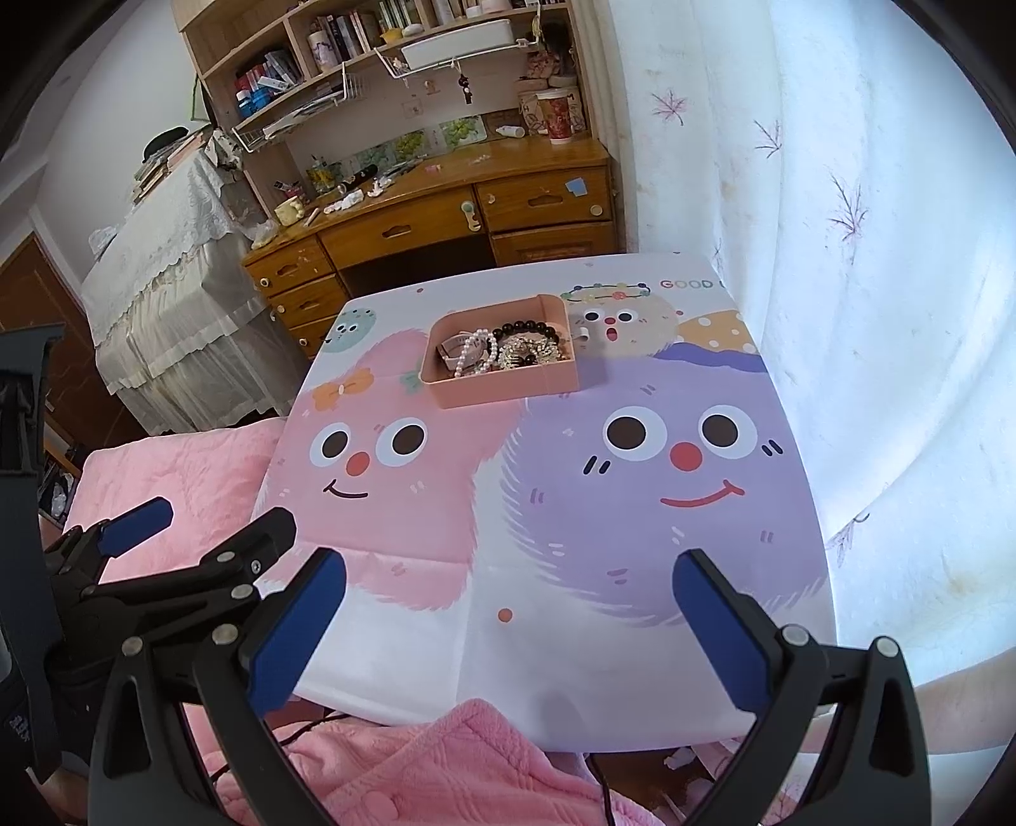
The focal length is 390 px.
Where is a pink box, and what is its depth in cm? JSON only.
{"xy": [541, 380], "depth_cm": 41.9}
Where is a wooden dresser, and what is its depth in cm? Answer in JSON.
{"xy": [541, 202], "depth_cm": 85.8}
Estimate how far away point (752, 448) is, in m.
0.341
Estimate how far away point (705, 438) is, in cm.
36.1
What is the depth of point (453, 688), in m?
0.280
